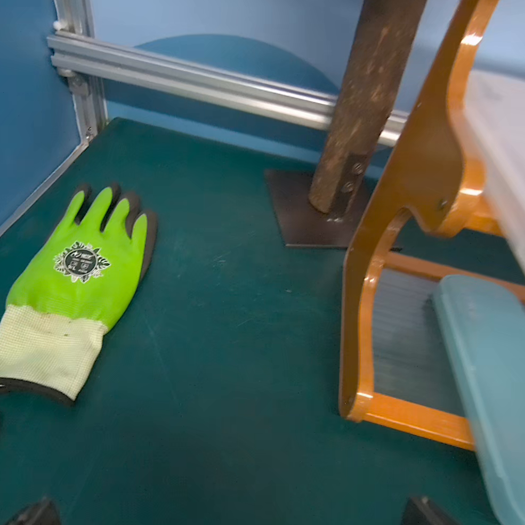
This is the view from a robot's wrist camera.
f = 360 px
Q: will need to grip the green glove, how wide is it
Report lengths in meters. Digits only.
A: 0.085
Q: what depth is the green glove at
Report lengths in meters. Digits only.
A: 0.281
